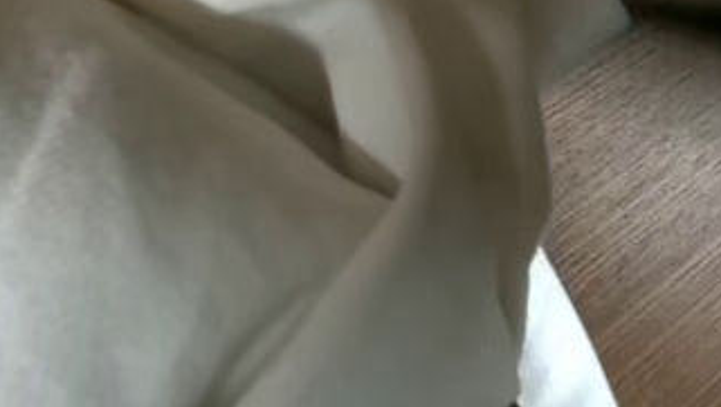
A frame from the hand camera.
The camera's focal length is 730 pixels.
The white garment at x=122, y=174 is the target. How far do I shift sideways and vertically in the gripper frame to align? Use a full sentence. The alignment correction needed for the white garment at x=122, y=174 in the gripper frame is 36 mm to the left and 24 mm up.
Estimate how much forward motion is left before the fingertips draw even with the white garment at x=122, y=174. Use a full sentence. In the gripper's forward direction, the gap from the tips to the white garment at x=122, y=174 measures 9 mm.
